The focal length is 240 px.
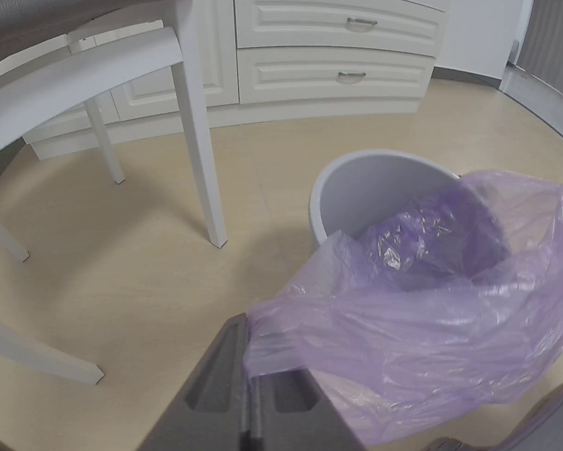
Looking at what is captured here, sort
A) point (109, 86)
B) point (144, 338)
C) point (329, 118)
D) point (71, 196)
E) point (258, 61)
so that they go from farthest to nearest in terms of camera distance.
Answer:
1. point (329, 118)
2. point (258, 61)
3. point (71, 196)
4. point (144, 338)
5. point (109, 86)

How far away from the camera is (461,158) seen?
74.6cm

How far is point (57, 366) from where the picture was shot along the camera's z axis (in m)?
0.201

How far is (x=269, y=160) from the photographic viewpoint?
2.172ft

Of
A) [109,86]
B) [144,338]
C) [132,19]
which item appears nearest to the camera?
[109,86]

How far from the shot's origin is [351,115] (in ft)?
2.866

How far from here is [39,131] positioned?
0.528 metres

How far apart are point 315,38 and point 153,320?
2.725 feet

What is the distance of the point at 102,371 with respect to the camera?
0.966 feet

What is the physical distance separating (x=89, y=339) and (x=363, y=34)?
105.4 centimetres

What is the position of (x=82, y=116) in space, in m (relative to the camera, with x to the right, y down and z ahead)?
(-0.632, -0.338, 0.557)

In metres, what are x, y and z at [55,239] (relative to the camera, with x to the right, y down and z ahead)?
(-0.542, 0.051, 0.430)

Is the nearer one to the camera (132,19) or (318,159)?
(132,19)

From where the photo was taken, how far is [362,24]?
58.5cm

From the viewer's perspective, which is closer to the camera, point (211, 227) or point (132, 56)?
point (132, 56)

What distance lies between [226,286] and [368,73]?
83.0 centimetres

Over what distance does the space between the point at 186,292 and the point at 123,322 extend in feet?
0.415

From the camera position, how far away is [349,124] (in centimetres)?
82.5

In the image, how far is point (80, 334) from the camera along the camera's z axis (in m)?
0.321

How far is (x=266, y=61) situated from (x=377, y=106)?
500mm

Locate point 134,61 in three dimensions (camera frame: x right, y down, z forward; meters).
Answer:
(-0.126, -0.143, 0.155)

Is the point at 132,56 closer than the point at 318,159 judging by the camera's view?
Yes

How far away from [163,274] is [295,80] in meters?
0.689
